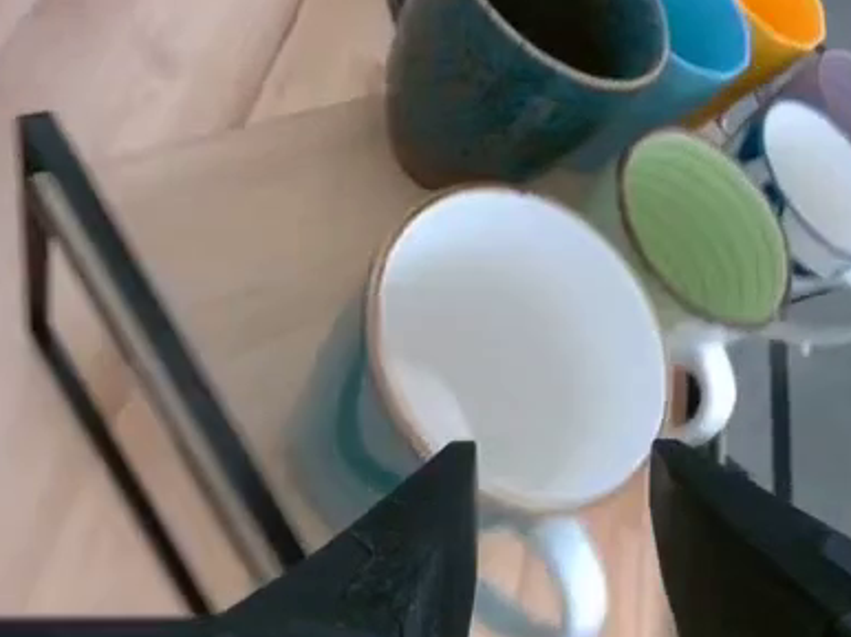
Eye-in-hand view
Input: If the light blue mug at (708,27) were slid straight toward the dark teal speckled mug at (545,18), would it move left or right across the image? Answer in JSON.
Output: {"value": "left"}
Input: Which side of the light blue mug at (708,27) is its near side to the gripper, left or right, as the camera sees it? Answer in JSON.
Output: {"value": "left"}
